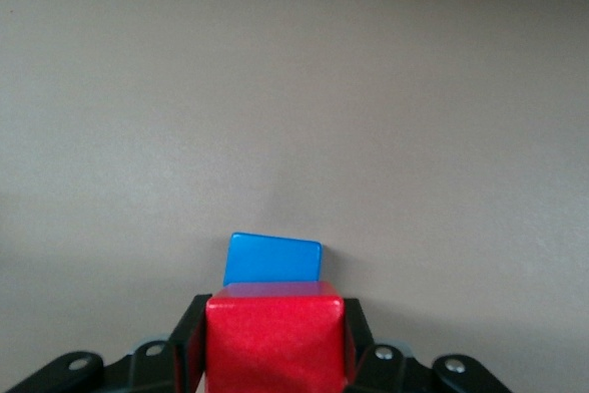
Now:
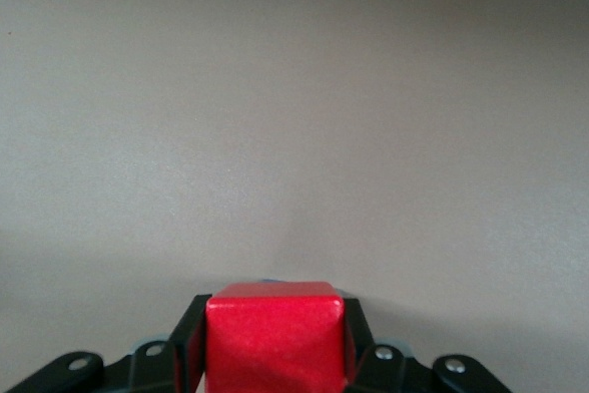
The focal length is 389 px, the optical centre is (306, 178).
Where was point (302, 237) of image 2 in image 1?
[286, 197]
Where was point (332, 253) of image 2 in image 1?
[315, 212]
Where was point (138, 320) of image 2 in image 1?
[133, 276]
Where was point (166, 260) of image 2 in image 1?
[160, 220]
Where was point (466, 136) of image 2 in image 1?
[443, 102]
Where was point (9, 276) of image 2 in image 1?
[13, 236]
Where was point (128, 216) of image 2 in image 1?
[124, 180]
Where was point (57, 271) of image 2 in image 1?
[58, 231]
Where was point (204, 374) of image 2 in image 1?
on the gripper
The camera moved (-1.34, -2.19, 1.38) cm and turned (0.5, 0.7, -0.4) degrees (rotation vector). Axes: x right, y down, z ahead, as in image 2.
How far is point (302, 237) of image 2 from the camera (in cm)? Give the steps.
In image 1: (286, 197)
Lens distortion: small
Corrected for the turn = (286, 197) rotated by (-0.5, -0.7, 0.4) degrees = (281, 200)
Disparity in y = 200 − 237 = -37 px
Pixels from centre = 200 − 178 = 22 px
Depth = (focal length × move down − pixels from centre × move ahead) ÷ disparity = (389 × (-2.19) − 22 × 1.38) ÷ (-37) = (-851.91 − 30.36) ÷ (-37) = -882.27 ÷ (-37) = 23.8 cm
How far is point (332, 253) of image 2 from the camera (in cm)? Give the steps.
In image 1: (315, 212)
Lens distortion: small
Corrected for the turn = (315, 212) rotated by (-0.5, -0.7, 0.4) degrees = (310, 215)
Disparity in y = 215 − 253 = -38 px
Pixels from centre = 215 − 178 = 37 px
Depth = (focal length × move down − pixels from centre × move ahead) ÷ disparity = (389 × (-2.19) − 37 × 1.38) ÷ (-38) = (-851.91 − 51.06) ÷ (-38) = -902.97 ÷ (-38) = 23.8 cm
